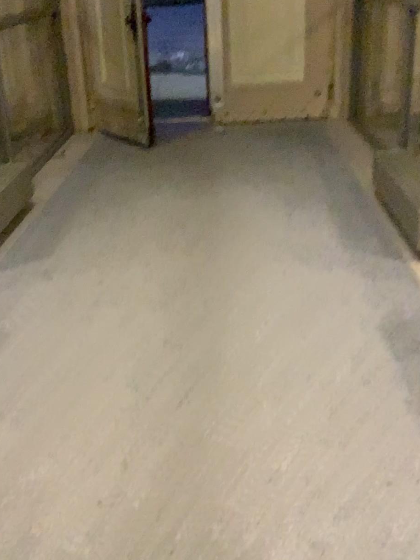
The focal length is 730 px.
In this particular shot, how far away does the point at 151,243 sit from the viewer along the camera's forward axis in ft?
12.6

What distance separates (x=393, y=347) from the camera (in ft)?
9.22

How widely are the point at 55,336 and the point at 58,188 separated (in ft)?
6.77

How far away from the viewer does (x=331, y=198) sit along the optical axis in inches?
173

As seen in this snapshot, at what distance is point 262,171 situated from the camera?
4951mm

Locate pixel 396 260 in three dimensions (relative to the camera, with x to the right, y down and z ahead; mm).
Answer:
(900, -93, 3559)

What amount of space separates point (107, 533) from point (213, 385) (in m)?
0.77

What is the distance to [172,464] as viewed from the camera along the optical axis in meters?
2.23

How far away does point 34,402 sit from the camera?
256cm

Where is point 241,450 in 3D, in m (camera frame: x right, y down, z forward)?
(0.10, 0.52, 2.28)

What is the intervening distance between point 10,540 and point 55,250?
6.79 ft

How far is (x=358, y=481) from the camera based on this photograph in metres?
2.13

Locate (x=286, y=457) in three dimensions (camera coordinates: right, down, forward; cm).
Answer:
(23, 54, 224)

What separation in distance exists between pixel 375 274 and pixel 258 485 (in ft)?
5.10

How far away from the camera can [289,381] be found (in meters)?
2.62

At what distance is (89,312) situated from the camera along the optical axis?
10.4 ft

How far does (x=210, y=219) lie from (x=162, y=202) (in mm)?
453
